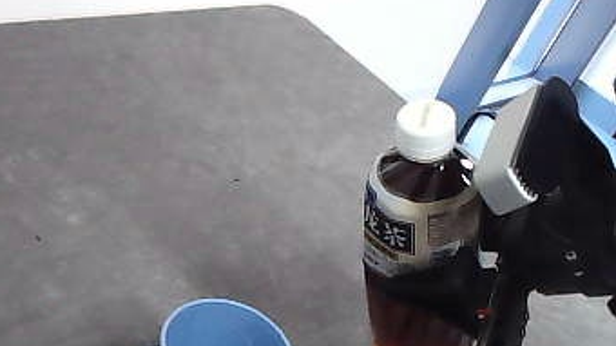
Tearing strips off a print of this image starting at its bottom, which of the cap seen at <426, 120> or the bottle seen at <421, 201> is torn away first? Answer: the bottle
If a crop mistakenly cut the cap seen at <426, 120> out of the photo, which half was removed, right or left? Answer: right
If you rescaled a life-size picture of the cap seen at <426, 120> to the real size of the bottle seen at <421, 201>, would it get bigger? Answer: yes
If a lid made to fit the bottle seen at <421, 201> were put over the cap seen at <426, 120>, would it be too small? Answer: no
